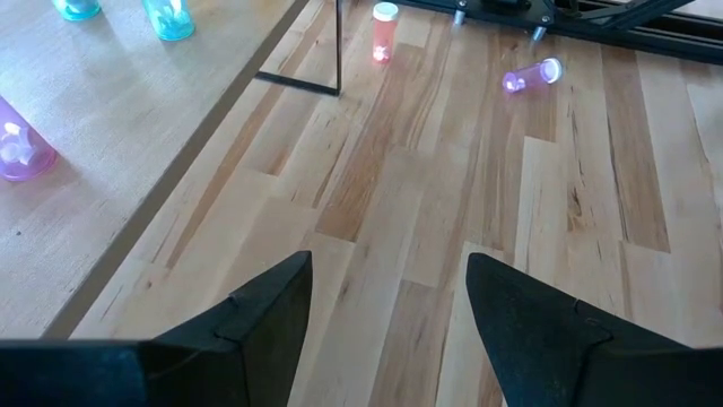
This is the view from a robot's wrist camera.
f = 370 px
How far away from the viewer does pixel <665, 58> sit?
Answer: The depth is 0.464 meters.
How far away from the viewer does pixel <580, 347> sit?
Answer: The depth is 0.061 meters.
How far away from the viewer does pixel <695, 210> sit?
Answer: The depth is 0.339 meters.
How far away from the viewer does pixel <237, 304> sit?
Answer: The depth is 0.070 meters.
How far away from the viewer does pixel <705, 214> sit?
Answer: The depth is 0.338 meters.
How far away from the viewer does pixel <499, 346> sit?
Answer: The depth is 0.087 meters.
